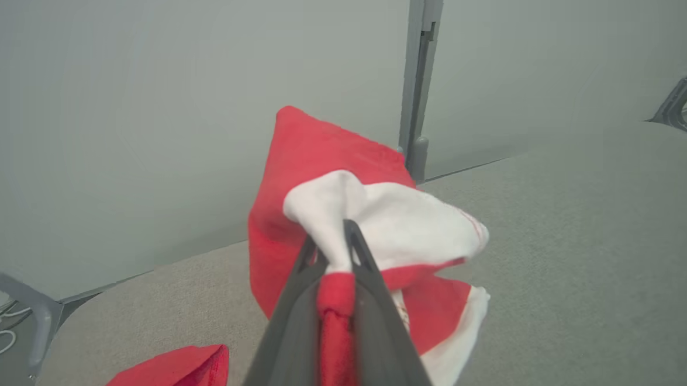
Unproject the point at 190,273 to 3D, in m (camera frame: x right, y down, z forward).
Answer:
(-0.198, 0.105, 0.371)

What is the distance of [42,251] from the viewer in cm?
59.6

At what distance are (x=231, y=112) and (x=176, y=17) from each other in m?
0.16

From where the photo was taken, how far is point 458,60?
576 millimetres

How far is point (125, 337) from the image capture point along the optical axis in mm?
313

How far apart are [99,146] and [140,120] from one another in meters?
0.09

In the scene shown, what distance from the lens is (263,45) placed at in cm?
44.3

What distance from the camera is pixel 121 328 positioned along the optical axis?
32.2 cm

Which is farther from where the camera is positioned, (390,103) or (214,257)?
(390,103)

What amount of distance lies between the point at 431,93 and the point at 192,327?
1.940 feet

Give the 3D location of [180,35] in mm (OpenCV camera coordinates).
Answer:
(-234, -225, 399)

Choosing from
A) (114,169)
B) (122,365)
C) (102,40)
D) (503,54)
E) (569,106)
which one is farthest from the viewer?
(569,106)

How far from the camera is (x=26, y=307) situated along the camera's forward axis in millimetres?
632

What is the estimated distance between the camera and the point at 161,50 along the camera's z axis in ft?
1.33

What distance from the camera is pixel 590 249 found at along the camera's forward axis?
1.170ft

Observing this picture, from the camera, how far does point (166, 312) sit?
13.00 inches

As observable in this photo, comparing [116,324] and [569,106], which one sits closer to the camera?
[116,324]

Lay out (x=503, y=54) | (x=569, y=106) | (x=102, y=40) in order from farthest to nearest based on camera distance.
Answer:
(x=569, y=106)
(x=503, y=54)
(x=102, y=40)

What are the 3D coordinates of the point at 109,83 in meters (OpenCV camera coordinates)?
(-0.350, -0.164, 0.412)

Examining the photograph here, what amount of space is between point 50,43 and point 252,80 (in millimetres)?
267

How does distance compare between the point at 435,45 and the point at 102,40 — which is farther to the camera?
the point at 435,45

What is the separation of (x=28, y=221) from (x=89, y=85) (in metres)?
0.35

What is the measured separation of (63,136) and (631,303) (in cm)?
80.6
